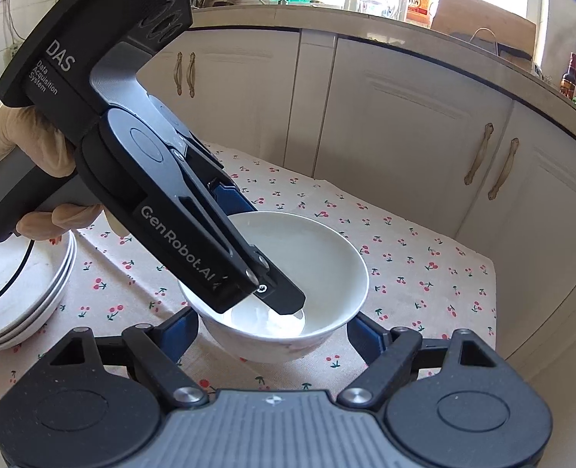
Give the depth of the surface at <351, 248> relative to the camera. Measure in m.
About 0.168m
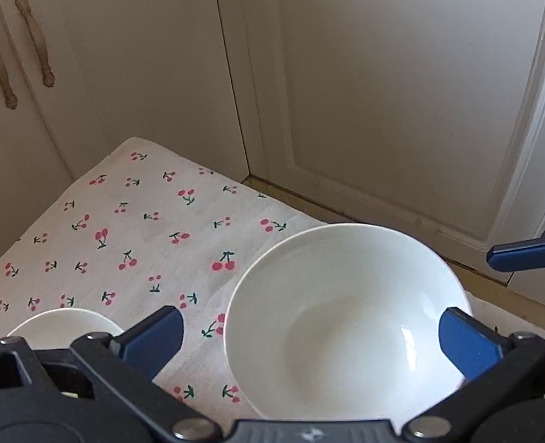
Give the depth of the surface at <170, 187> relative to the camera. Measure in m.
About 0.311m
